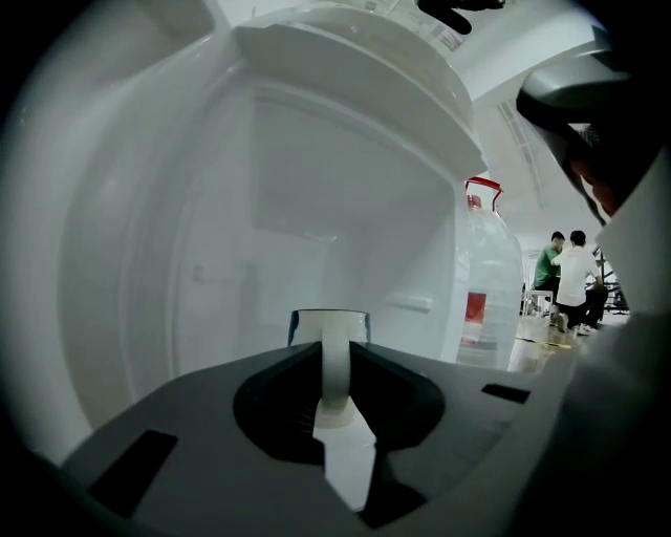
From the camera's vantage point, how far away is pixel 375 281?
0.253m

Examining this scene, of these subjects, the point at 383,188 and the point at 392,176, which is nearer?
the point at 392,176

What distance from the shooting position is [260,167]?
16.0cm

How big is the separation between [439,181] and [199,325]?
0.365 m

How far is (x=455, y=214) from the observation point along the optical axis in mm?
151

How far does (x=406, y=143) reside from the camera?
0.409 feet

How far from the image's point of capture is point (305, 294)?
0.809 feet

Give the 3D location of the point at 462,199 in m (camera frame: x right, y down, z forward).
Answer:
(0.164, -0.087, 0.161)

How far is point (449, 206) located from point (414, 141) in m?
0.083

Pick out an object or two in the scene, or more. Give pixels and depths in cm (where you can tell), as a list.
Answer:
- cup (306, 326): 10.6 cm
- white water dispenser (315, 188)

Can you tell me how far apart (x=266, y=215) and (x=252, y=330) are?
177 mm

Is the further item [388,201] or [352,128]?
[388,201]

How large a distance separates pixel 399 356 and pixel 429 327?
11.3cm

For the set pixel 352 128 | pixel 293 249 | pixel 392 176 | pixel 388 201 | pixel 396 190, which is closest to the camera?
pixel 352 128

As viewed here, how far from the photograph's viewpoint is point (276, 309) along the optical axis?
22.8 centimetres

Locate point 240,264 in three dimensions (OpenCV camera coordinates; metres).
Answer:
(-0.134, -0.004, 0.206)

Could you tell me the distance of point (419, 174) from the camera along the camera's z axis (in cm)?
15.0

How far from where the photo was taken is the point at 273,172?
0.581 feet
